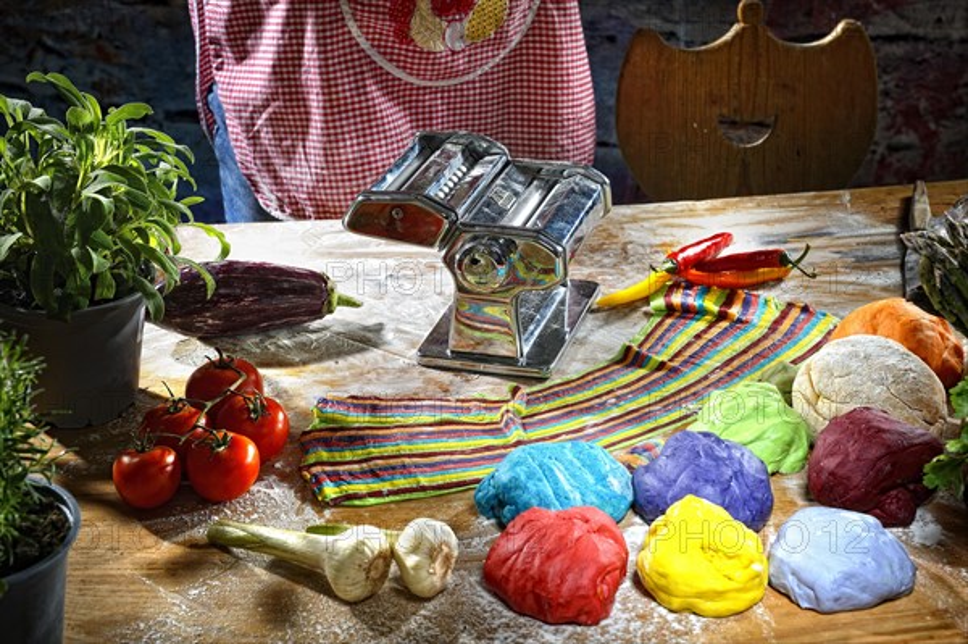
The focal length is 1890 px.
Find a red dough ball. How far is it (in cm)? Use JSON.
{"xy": [559, 565], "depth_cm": 124.8}
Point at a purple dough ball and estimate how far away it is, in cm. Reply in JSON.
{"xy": [705, 478], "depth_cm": 133.5}
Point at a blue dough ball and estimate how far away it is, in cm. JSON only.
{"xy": [555, 481], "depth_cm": 134.1}
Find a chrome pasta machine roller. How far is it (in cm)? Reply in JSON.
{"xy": [492, 246], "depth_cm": 150.9}
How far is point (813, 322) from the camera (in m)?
1.613
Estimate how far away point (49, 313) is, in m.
1.388
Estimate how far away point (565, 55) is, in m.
2.168
